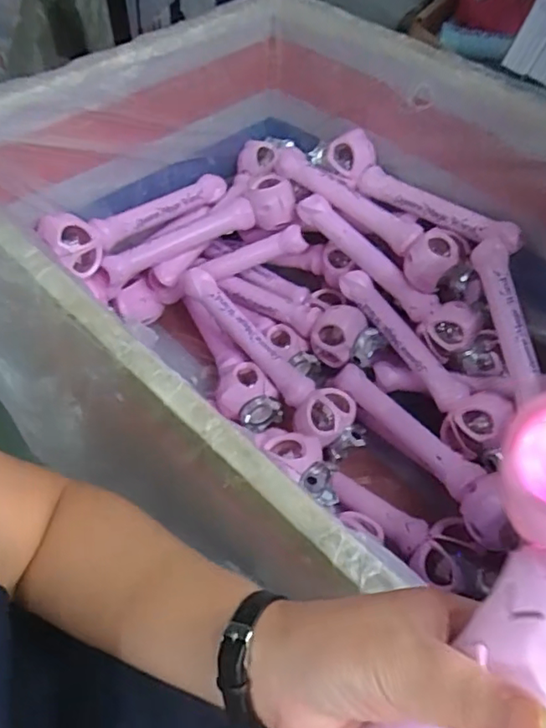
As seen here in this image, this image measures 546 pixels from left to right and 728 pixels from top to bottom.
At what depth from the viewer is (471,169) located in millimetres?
795

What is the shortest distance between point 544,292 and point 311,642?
0.745m

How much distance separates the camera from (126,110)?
30.14 inches

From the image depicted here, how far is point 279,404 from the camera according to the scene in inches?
32.88

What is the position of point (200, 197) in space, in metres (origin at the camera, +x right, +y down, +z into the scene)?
(-0.119, -0.274, 0.931)

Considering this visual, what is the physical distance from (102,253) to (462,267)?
523 mm

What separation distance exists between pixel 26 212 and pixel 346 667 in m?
0.714

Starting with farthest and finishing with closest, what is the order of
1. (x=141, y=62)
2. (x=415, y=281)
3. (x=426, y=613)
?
(x=415, y=281) → (x=141, y=62) → (x=426, y=613)

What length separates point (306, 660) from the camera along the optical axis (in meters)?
0.228

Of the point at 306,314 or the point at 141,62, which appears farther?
the point at 306,314

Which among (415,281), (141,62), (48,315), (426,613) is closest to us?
(426,613)

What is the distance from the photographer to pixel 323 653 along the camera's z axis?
22.6 centimetres

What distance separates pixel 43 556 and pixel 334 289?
732mm

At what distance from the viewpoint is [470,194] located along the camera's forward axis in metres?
0.818

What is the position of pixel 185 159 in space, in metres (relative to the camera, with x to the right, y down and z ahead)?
(-0.141, -0.330, 0.916)

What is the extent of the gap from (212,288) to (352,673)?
0.696 meters

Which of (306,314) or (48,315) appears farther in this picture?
(306,314)

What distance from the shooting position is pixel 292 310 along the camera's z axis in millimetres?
914

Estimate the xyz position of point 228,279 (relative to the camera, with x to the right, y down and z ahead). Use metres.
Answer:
(-0.075, -0.142, 0.947)

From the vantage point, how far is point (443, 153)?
31.86 inches

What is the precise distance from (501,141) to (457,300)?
8.85 inches

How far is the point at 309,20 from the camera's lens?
0.841m

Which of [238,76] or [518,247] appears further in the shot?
[238,76]
